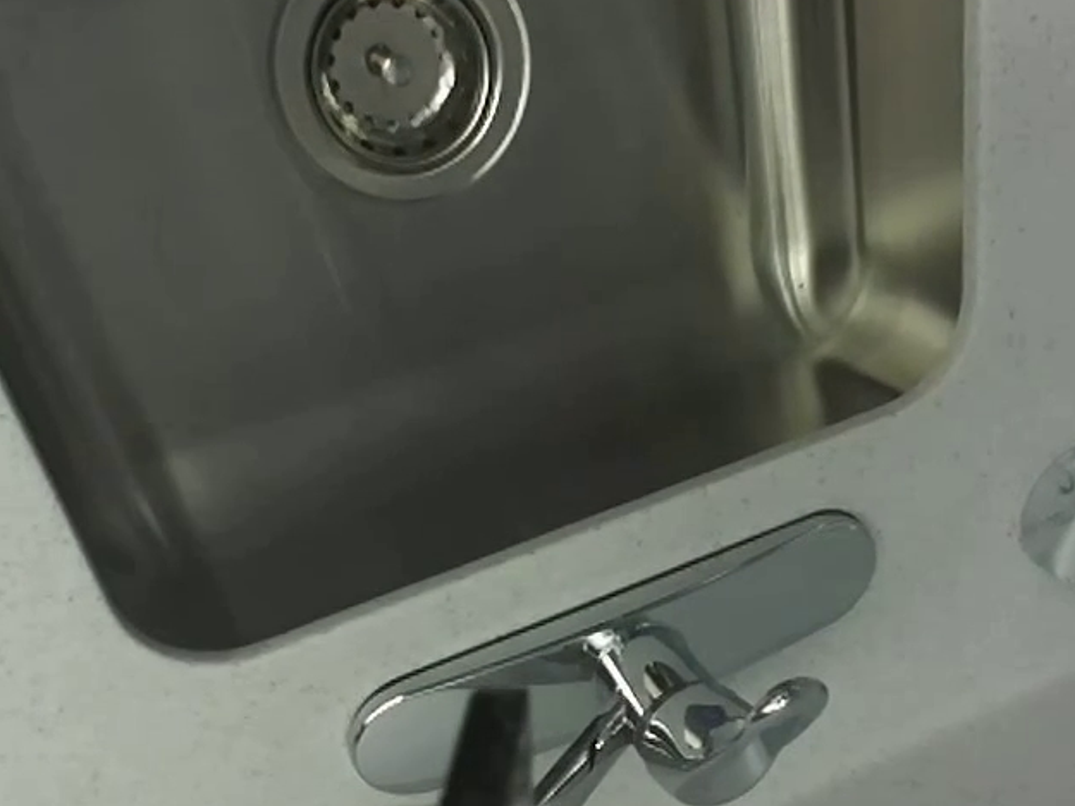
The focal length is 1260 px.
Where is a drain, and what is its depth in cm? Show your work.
Location: (398, 55)
Opposite edges: (276, 73), (527, 73)
Apparent size = 527 - 276 = 251 px
True size: about 11.5 cm
Distance = focal length * true size / apparent size = 1260 * 11.5 / 251 = 57.7 cm
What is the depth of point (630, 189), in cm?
63.5
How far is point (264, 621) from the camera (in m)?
0.53
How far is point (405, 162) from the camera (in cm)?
59.2
